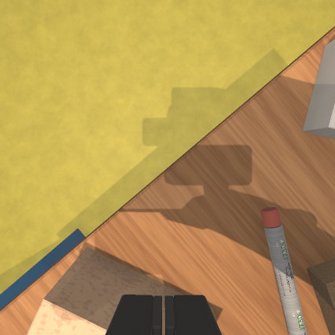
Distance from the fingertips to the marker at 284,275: 0.172 m.
